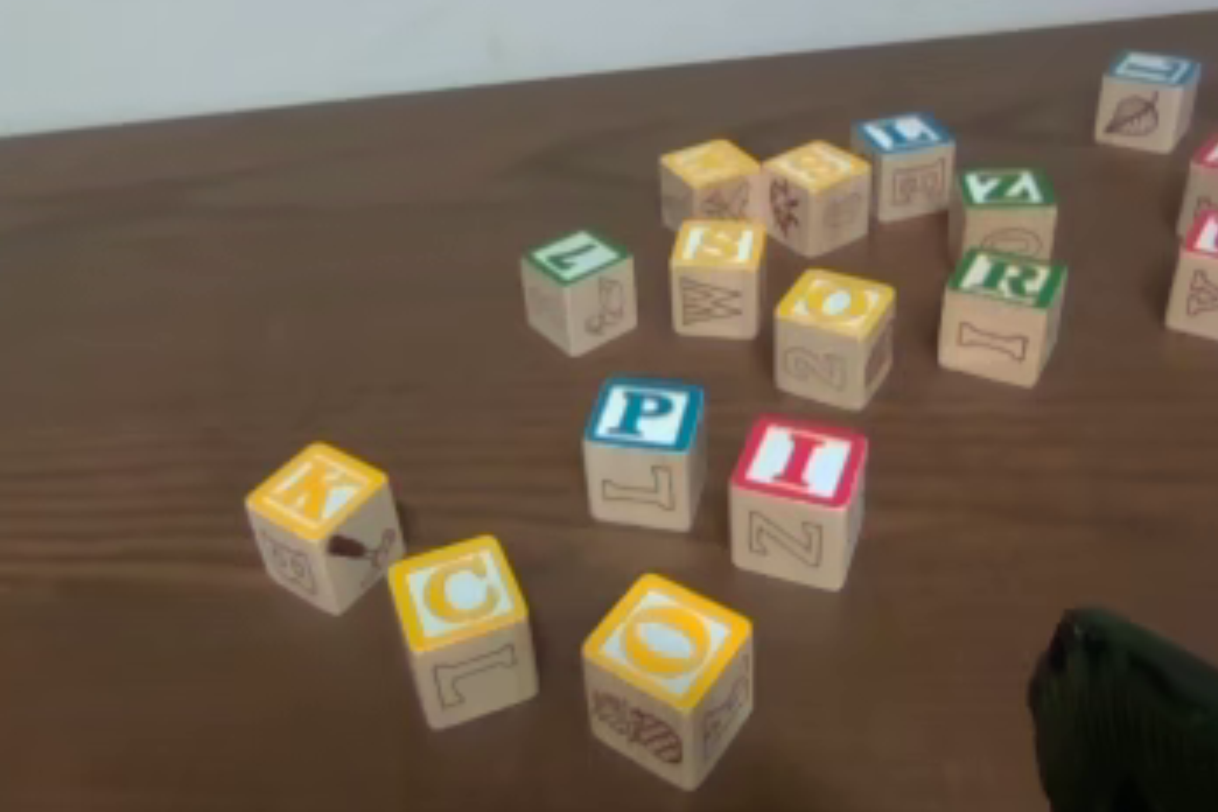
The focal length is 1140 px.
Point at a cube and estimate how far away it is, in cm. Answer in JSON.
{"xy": [673, 642], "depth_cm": 25.8}
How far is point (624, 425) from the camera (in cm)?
32.2
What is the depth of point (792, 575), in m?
0.30
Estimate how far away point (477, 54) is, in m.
0.61
